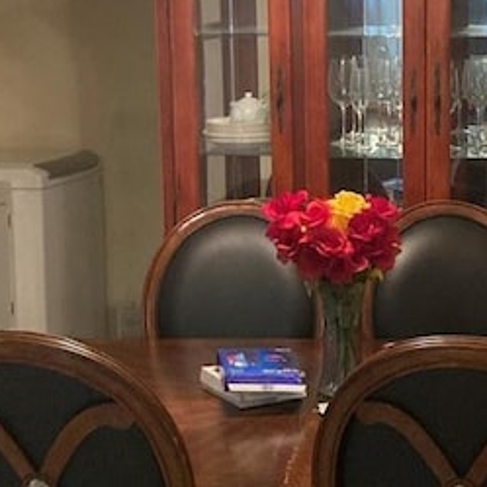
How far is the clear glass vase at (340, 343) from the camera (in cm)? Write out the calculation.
Edge pixels: (325, 283), (326, 404)
True size: about 21.3 cm
Apparent size = sqrt((326 - 325)^2 + (404 - 283)^2) = 121 px
Focal length: about 1250 px
Distance from the camera = focal length * true size / apparent size = 1250 * 21.3 / 121 = 220.0 cm
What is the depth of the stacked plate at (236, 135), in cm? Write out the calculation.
Edge pixels: (203, 131), (269, 142)
True size: about 18.3 cm
Apparent size = sqrt((269 - 203)^2 + (142 - 131)^2) = 67 px
Distance from the camera = focal length * true size / apparent size = 1250 * 18.3 / 67 = 341.4 cm
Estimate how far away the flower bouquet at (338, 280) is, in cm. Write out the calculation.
Edge pixels: (272, 197), (331, 399)
True size: about 35.6 cm
Apparent size = sqrt((331 - 272)^2 + (399 - 197)^2) = 210 px
Distance from the camera = focal length * true size / apparent size = 1250 * 35.6 / 210 = 211.9 cm
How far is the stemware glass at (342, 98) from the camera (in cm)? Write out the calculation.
Edge pixels: (344, 55), (342, 152)
True size: about 25.8 cm
Apparent size = sqrt((344 - 342)^2 + (152 - 55)^2) = 97 px
Distance from the camera = focal length * true size / apparent size = 1250 * 25.8 / 97 = 332.5 cm
